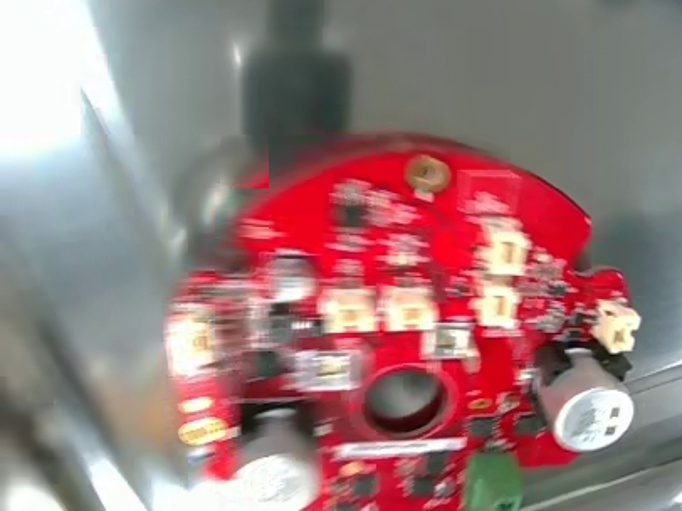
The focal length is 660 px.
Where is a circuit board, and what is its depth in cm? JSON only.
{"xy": [410, 313], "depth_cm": 12.5}
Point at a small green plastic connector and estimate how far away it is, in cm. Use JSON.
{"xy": [494, 489], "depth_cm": 14.5}
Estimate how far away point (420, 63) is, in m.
0.124
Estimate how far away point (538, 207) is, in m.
0.122
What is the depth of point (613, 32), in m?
0.126
